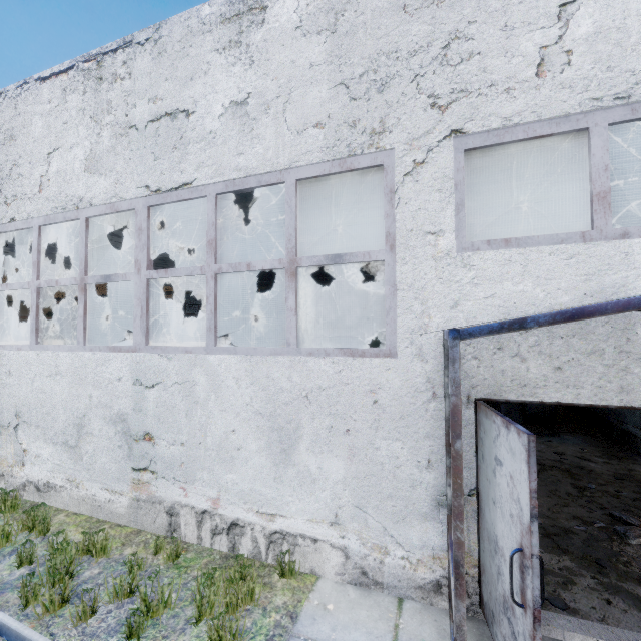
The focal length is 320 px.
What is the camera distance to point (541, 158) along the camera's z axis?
7.44m

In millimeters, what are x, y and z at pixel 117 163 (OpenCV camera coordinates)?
(-3389, -2619, 5355)

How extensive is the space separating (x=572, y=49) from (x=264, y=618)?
668cm

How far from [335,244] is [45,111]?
34.2ft

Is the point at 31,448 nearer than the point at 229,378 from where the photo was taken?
No

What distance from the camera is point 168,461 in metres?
4.79

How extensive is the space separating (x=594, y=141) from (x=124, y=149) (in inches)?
253

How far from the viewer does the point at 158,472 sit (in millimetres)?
4848

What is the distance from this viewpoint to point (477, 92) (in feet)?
11.6

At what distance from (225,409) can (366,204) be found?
791 cm

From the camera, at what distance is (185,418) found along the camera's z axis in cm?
471

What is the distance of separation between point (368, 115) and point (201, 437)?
4.83 m

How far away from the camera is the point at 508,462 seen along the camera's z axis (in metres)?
2.62

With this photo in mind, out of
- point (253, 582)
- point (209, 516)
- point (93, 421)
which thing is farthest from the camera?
point (93, 421)

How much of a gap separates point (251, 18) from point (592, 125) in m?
4.58

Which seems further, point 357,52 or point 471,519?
point 357,52

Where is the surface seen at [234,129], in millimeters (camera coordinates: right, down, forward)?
(-1227, -2735, 4594)

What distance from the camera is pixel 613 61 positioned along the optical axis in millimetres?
3137

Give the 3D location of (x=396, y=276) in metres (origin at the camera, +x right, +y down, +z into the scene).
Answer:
(0.89, -0.51, 3.77)

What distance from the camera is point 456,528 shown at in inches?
81.1

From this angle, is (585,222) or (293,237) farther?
(585,222)

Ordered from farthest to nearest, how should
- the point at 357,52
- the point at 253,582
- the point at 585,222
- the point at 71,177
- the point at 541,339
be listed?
the point at 585,222 > the point at 71,177 > the point at 357,52 > the point at 253,582 > the point at 541,339

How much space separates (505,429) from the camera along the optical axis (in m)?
2.67
